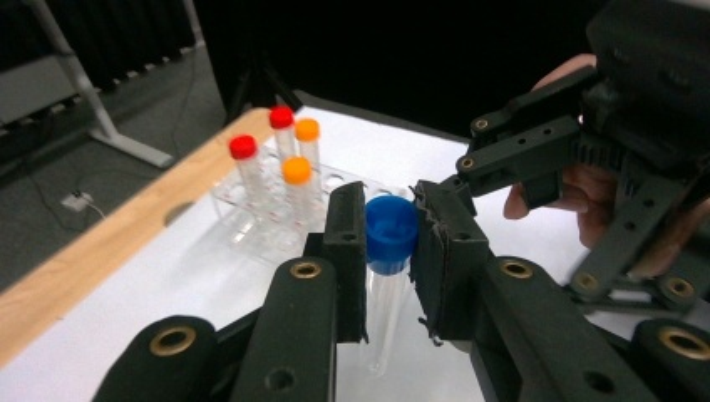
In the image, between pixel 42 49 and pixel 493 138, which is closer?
pixel 493 138

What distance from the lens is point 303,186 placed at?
10.53 inches

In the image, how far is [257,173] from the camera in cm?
29.4

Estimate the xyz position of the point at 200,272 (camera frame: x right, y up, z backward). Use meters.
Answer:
(-0.147, -0.067, -0.344)

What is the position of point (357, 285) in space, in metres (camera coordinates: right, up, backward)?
(0.000, -0.018, -0.077)

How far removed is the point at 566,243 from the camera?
0.359m

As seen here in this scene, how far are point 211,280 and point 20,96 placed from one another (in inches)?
61.14

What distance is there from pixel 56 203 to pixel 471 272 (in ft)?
5.669

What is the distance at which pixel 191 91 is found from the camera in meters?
2.011

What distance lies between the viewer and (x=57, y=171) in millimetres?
1499

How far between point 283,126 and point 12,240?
1.460 metres

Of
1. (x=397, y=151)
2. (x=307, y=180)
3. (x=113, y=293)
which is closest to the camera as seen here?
(x=307, y=180)

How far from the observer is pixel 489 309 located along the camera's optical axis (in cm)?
6.7

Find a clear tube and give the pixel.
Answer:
(382, 319)

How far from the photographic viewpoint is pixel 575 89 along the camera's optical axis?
6.17 inches

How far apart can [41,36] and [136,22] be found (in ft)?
1.739

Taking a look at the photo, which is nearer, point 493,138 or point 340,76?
point 493,138

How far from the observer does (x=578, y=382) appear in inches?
1.80
